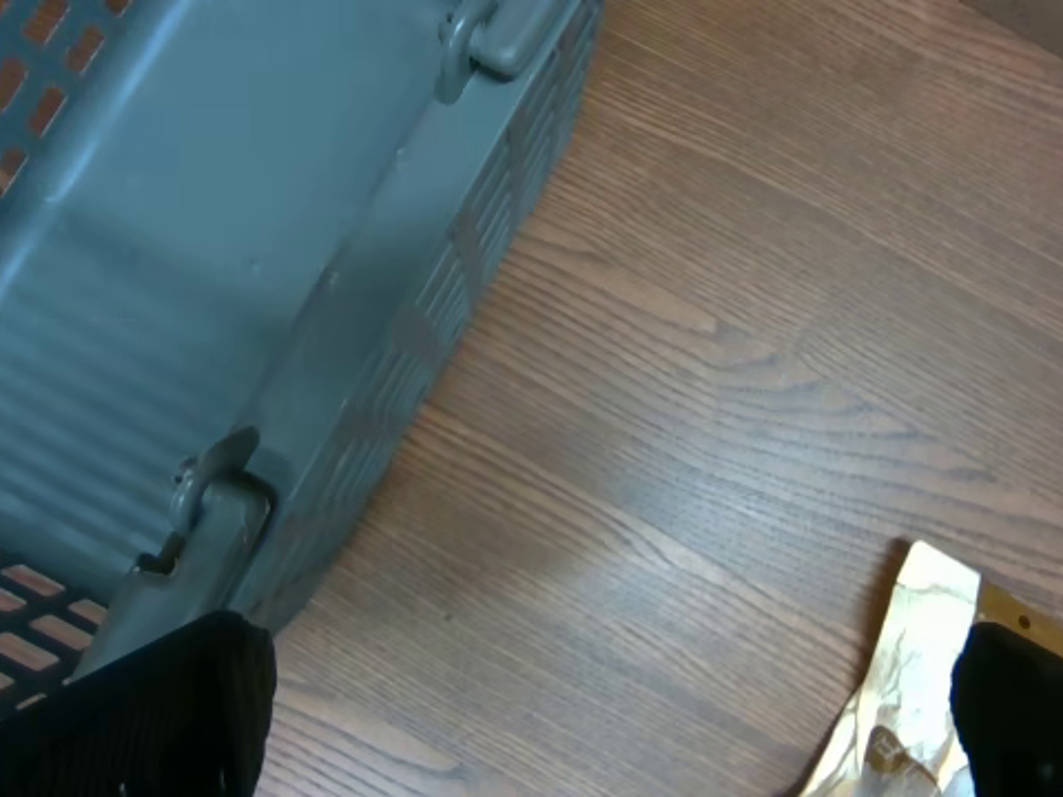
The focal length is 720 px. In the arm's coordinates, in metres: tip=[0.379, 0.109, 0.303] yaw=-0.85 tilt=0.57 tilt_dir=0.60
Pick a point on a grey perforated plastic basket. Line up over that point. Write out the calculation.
Grey perforated plastic basket: at (218, 184)
Going straight down, the gripper lands at: (561, 520)
Offset right in the picture ≈ -0.197 m
Offset up in the picture ≈ 0.184 m
Picture right, in the arm's axes = (cos(yaw), sin(yaw)) = (cos(-0.85), sin(-0.85)) = (0.660, -0.751)
Picture up, in the arm's axes = (-sin(yaw), cos(yaw)) = (0.751, 0.660)
Move = offset right · picture right + offset up · picture up = -0.197 · (0.660, -0.751) + 0.184 · (0.751, 0.660) = (0.008, 0.269) m
Goal = tip + move = (0.379, 0.109) + (0.008, 0.269) = (0.387, 0.378) m
Distance to move = √(0.008² + 0.269²) = 0.269 m
Already lined up (within 0.02 m)? 0.269 ≥ 0.02, so no
